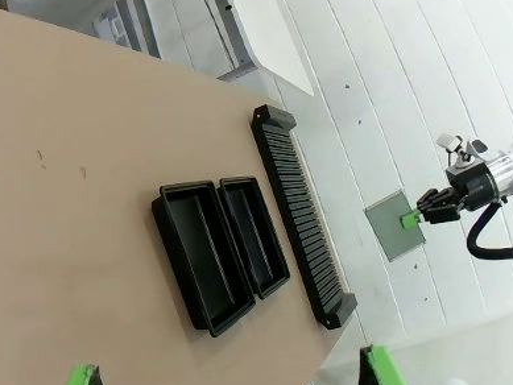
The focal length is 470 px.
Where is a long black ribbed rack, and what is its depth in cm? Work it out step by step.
Pixel: (332, 305)
Edges: (267, 106), (341, 325)
Span in the image = sqrt((341 - 267)^2 + (325 - 106)^2) = 231 px
Real span ≈ 47.8 cm
Depth = focal length * real span / span in the image = 470 * 47.8 / 231 = 97.3 cm
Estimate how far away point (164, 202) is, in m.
0.548
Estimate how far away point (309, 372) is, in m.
0.830
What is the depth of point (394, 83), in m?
1.964
